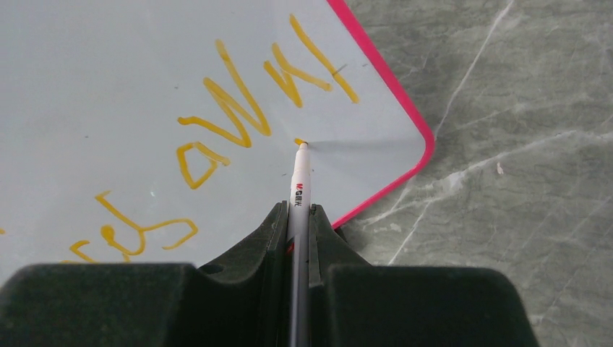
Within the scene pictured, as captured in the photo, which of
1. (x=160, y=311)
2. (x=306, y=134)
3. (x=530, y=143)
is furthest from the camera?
(x=530, y=143)

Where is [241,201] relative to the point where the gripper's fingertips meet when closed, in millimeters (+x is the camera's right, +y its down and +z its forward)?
(-45, 2, 77)

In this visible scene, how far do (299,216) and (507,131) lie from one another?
0.18 metres

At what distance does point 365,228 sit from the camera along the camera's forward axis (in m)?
0.25

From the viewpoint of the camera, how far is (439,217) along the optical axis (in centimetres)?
23.3

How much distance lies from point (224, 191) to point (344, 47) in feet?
0.42

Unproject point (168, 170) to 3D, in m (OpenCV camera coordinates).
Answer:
(-0.098, -0.001, 0.213)

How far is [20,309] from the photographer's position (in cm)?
3.2

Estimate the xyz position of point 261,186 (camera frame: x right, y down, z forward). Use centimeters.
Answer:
(-3.6, 1.0, 22.2)

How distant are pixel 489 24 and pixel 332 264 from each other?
0.755 ft

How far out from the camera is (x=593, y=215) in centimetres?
19.8

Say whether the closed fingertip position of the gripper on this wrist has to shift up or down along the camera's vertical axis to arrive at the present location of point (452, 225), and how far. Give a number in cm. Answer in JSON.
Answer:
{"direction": "down", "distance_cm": 2.1}

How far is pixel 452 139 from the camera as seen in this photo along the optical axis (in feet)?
0.76

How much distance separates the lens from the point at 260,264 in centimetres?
7.3

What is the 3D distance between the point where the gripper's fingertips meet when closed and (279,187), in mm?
74

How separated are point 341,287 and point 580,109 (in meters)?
0.25

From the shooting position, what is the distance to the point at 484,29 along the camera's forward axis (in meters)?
0.22

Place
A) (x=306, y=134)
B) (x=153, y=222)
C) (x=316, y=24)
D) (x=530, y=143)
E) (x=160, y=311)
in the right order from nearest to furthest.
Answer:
(x=160, y=311) → (x=316, y=24) → (x=306, y=134) → (x=530, y=143) → (x=153, y=222)

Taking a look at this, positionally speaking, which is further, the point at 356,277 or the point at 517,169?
the point at 517,169

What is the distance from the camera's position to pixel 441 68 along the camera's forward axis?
23.5 centimetres

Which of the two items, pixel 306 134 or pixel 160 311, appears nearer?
pixel 160 311

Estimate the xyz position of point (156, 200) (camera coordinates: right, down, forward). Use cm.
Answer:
(-11.2, 2.1, 22.6)

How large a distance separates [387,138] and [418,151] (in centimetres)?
2.4

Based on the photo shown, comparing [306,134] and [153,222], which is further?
[153,222]

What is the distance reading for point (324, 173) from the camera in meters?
0.21

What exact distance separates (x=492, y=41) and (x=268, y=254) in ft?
0.75

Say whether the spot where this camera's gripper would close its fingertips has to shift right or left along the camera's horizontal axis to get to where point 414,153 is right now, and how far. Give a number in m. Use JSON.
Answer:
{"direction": "right", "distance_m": 0.074}
